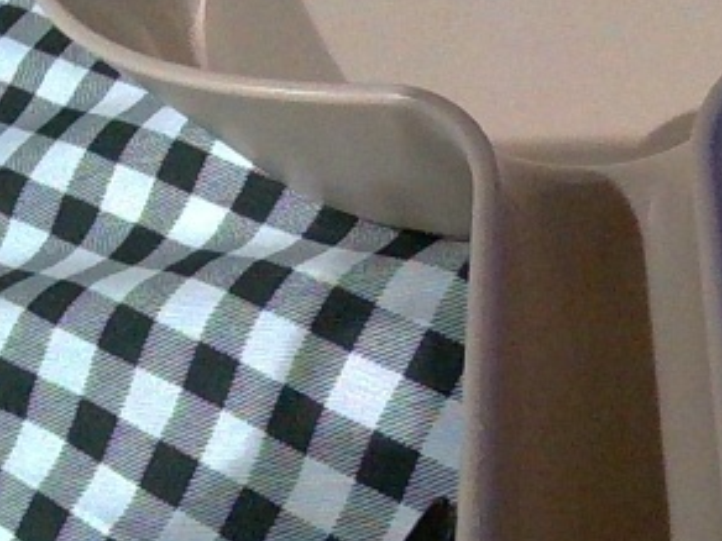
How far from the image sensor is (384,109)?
11.3cm

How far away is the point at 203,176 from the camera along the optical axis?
0.22 metres

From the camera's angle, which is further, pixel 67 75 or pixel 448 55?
pixel 67 75

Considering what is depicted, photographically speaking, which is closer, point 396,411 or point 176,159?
point 396,411

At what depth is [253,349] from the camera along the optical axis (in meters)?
0.19

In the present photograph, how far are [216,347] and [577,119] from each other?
80 millimetres

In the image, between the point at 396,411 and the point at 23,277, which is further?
the point at 23,277

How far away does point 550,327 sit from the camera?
11.0cm

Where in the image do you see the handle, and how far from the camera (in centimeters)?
[611,534], 9.5 centimeters

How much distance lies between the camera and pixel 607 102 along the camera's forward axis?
0.18 meters

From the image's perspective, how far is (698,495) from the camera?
0.09m

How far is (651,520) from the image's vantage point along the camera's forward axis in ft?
0.31

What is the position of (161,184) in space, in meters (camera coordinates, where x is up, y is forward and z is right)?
(0.019, 0.225, -0.042)

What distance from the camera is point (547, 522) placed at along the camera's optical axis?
9.6 cm

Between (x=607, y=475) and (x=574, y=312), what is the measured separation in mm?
20

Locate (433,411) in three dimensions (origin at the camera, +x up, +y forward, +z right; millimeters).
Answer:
(-24, 169, 13)

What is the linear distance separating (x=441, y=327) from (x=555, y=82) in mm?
53

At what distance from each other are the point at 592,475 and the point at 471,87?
0.365 feet
